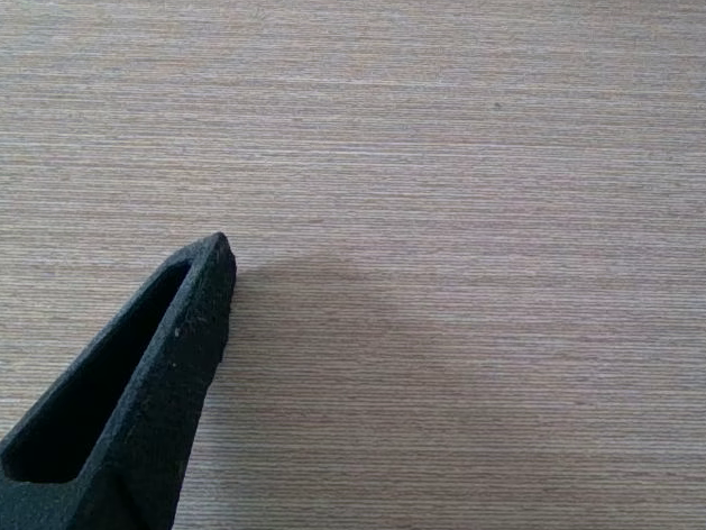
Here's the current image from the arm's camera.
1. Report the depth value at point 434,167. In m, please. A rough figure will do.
0.15 m
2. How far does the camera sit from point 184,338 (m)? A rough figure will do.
0.10 m
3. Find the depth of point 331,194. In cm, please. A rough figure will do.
15 cm
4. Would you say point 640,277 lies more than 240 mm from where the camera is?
no
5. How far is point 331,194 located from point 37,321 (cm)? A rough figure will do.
6 cm
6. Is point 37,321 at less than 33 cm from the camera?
yes
